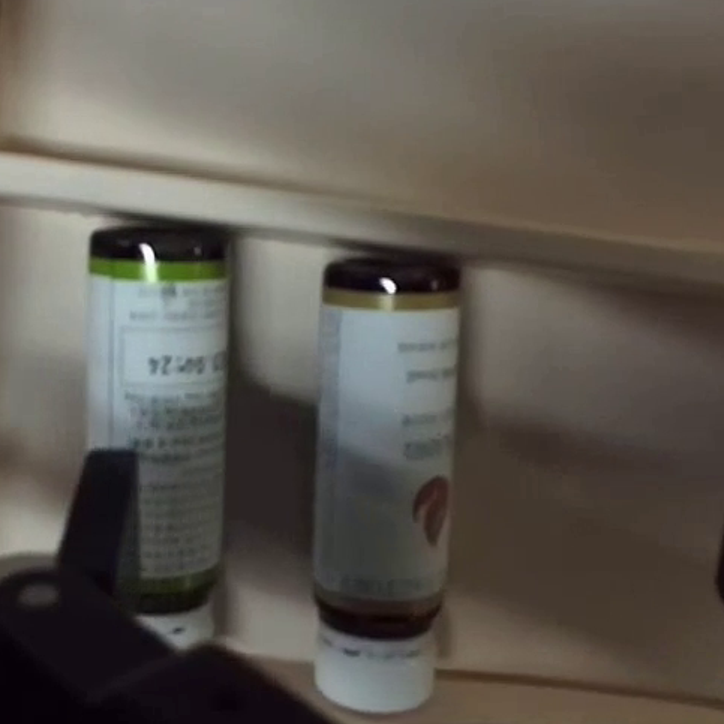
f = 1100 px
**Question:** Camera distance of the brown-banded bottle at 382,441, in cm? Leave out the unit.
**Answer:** 18.5

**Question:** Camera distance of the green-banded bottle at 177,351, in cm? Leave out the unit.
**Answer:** 18.1

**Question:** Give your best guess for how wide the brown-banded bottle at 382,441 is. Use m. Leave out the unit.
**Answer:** 0.024

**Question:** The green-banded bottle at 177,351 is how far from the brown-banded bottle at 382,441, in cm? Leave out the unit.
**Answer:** 3.8

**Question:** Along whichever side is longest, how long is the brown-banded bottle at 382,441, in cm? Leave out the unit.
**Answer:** 8.1

